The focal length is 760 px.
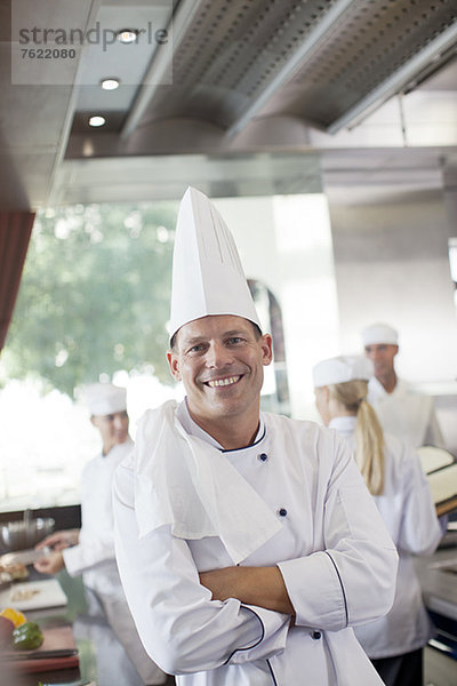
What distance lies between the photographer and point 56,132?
6.07 feet

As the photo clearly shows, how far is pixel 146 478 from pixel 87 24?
0.79 meters

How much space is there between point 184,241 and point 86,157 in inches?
55.8

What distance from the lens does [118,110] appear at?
234 cm

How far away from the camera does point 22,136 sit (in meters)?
1.85

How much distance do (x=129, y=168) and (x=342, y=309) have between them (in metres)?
0.91

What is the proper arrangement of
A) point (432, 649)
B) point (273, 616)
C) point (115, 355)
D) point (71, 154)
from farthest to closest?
point (115, 355)
point (71, 154)
point (432, 649)
point (273, 616)

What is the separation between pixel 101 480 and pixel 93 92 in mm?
1243

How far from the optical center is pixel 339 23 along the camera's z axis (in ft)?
5.80

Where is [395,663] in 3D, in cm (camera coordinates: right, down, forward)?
(46, 88, 209)

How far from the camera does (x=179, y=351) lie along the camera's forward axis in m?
1.23

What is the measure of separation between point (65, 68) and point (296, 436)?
2.77 ft

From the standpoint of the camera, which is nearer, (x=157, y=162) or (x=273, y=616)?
(x=273, y=616)

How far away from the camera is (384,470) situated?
6.75ft

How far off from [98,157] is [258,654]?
1881 mm

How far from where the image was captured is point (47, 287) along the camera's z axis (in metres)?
3.05

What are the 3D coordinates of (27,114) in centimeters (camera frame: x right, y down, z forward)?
(-45, -51, 171)

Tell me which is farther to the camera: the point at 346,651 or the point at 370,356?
the point at 370,356

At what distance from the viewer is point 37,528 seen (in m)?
2.55

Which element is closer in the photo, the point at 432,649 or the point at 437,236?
the point at 432,649

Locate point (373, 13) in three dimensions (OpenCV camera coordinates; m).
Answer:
(0.35, -0.79, 1.83)

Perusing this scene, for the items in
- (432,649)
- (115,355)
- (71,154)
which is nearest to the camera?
(432,649)

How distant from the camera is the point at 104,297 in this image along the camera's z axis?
318cm
